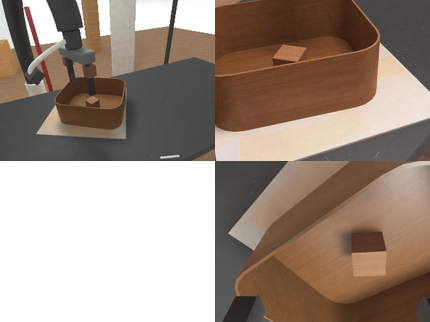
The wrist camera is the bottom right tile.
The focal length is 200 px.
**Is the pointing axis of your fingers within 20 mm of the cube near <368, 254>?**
No.

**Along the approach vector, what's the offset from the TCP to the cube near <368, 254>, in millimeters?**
90 mm more.

